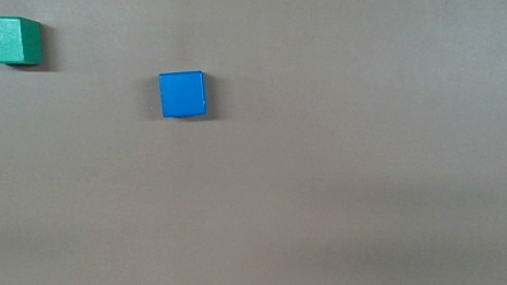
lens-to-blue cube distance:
0.510 meters
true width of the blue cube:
0.053 meters
